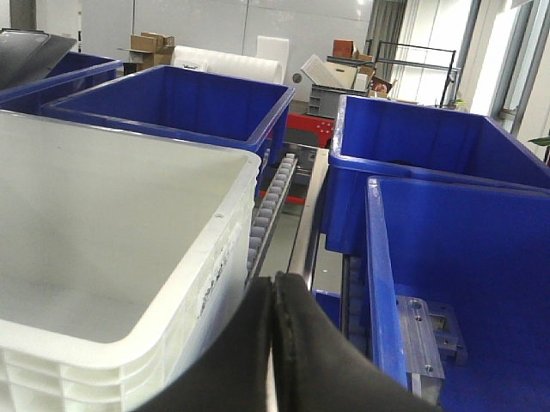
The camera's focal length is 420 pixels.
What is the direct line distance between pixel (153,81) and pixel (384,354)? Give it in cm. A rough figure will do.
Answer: Approximately 91 centimetres.
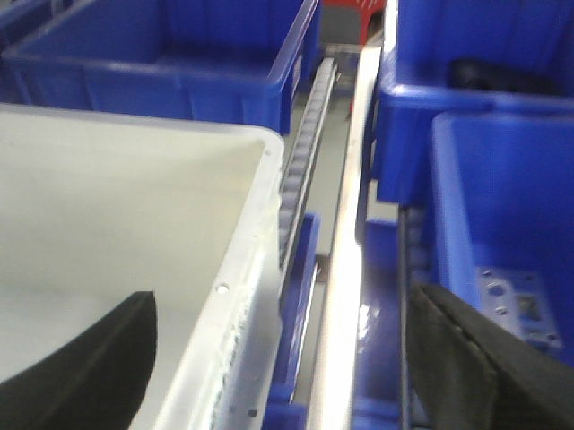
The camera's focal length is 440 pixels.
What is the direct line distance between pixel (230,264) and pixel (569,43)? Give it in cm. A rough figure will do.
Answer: Approximately 84 centimetres.
